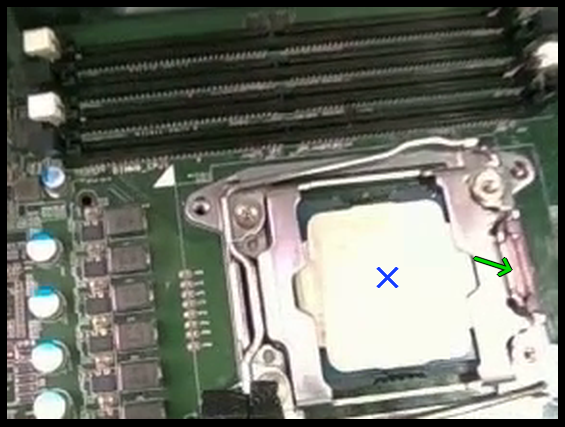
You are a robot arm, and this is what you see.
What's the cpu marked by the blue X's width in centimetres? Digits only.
5
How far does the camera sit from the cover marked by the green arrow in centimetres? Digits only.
21
